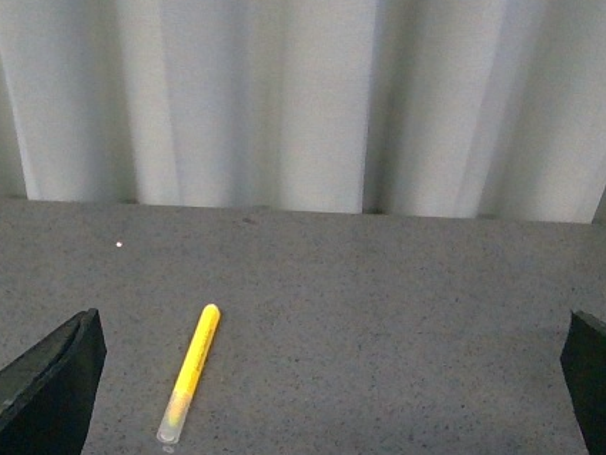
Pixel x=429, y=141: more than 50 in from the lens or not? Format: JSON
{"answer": false}
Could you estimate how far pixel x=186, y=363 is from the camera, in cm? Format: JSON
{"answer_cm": 44.0}
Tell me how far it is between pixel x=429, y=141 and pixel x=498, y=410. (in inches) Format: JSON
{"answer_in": 11.9}
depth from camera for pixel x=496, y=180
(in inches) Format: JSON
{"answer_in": 27.3}
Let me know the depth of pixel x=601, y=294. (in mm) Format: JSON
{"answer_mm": 569}
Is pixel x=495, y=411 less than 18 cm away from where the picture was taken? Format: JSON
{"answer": false}
